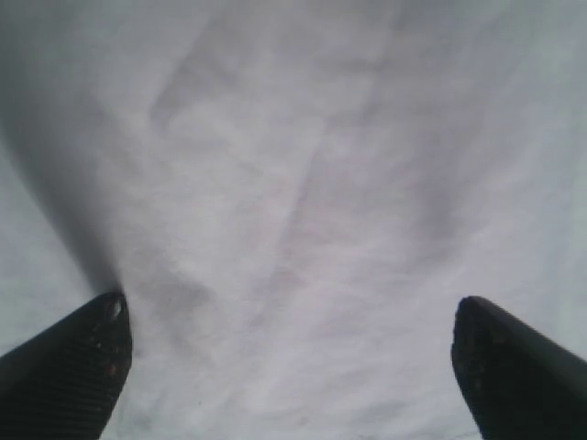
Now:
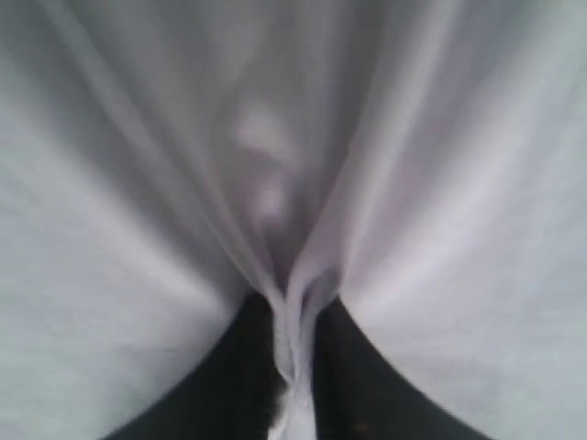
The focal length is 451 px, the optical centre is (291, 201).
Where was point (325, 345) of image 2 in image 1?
on the gripper
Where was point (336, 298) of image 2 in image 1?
moved
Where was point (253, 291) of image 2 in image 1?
moved
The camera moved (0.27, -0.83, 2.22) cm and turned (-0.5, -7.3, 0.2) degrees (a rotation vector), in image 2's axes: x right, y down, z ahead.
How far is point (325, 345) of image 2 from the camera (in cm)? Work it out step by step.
Match in image 1: it moves with the camera, so can't triangulate
Depth ≈ 9.3 cm
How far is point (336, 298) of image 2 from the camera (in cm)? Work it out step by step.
Match in image 1: it moved, so can't triangulate
Depth ≈ 11.3 cm
